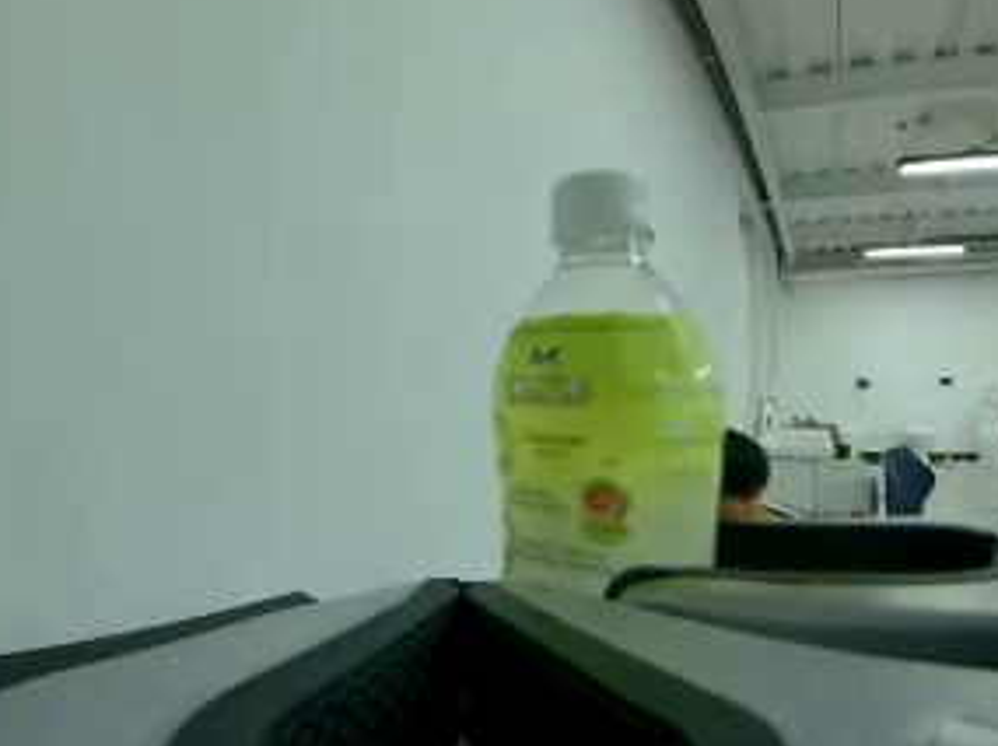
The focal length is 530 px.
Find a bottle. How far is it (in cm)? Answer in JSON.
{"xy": [607, 390], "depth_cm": 11.7}
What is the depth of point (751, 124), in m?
2.853
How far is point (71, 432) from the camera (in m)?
0.295
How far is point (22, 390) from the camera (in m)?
0.272
